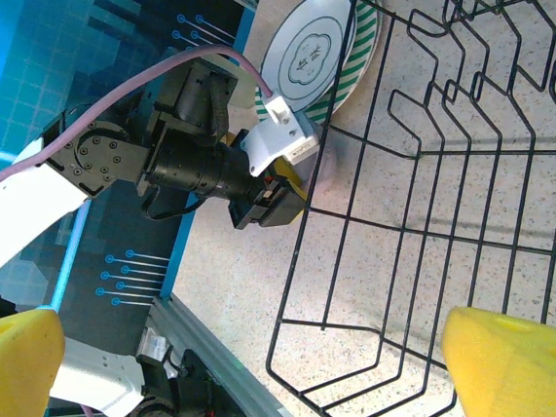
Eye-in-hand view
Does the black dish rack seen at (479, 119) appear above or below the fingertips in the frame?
above
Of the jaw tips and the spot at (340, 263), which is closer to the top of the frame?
the spot at (340, 263)
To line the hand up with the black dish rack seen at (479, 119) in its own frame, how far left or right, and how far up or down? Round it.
right: 23 centimeters and down: 3 centimeters
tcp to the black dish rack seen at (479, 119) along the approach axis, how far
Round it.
approximately 29 centimeters
